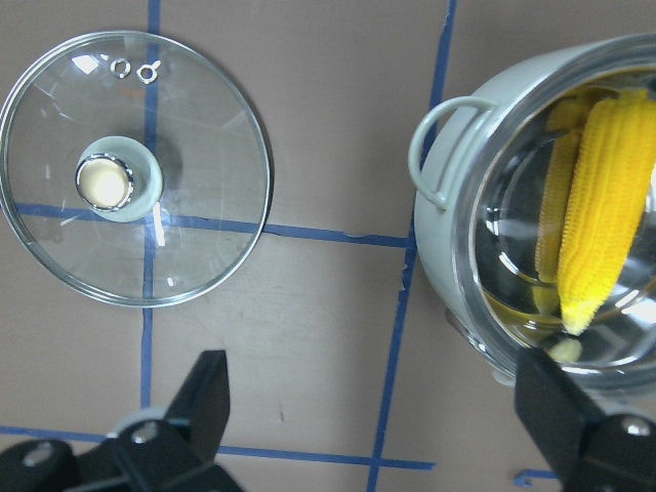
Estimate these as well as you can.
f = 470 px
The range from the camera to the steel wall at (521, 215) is 0.41 meters.
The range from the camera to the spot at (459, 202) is 0.31 meters.
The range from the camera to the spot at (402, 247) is 0.47 meters.
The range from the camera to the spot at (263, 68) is 0.45 meters.
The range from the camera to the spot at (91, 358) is 0.48 meters.
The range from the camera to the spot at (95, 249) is 0.47 meters.
